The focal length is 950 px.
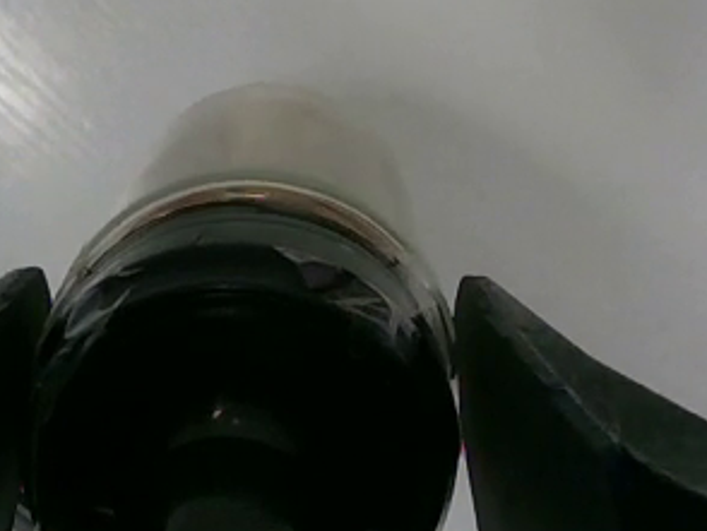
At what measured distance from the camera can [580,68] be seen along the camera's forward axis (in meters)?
0.289

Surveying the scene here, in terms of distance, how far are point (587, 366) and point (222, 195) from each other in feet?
0.183

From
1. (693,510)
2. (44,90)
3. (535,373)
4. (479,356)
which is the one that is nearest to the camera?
(693,510)

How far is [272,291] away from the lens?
115 millimetres

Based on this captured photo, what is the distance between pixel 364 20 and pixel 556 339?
181 mm

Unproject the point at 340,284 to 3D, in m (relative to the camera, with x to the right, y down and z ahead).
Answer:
(-0.002, 0.002, 0.122)

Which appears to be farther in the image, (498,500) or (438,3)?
(438,3)

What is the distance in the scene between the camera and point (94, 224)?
28.4 cm

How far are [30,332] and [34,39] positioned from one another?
0.159 m

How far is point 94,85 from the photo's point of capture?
0.272 metres

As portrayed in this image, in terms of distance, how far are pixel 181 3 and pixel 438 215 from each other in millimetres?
101

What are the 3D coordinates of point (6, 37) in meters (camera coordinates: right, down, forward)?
(-0.102, -0.067, 0.265)

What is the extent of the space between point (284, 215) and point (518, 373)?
0.136 feet

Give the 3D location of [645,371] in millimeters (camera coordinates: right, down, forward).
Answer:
(94, 34, 318)

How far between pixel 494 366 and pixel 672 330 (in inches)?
8.36

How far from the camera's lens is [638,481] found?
0.242 feet

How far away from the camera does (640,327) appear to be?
1.028 ft

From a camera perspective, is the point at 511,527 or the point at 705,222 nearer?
the point at 511,527

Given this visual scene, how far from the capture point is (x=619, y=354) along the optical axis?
0.315 metres

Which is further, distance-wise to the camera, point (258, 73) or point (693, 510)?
point (258, 73)

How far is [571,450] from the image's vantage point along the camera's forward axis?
88 mm

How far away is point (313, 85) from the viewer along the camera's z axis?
0.280m

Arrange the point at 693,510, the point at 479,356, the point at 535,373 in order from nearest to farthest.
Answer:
1. the point at 693,510
2. the point at 535,373
3. the point at 479,356
